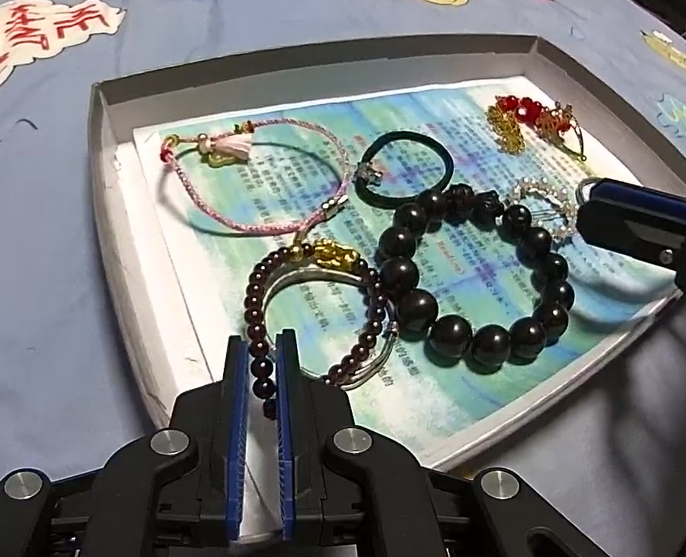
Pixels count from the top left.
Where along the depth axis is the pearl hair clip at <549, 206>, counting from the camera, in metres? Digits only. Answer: 0.225
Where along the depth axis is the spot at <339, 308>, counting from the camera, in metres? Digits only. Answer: 0.166
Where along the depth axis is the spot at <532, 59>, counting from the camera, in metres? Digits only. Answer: 0.295
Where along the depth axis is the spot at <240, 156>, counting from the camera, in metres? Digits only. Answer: 0.204
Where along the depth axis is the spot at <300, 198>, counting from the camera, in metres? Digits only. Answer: 0.196
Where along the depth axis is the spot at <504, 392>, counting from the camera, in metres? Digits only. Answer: 0.156
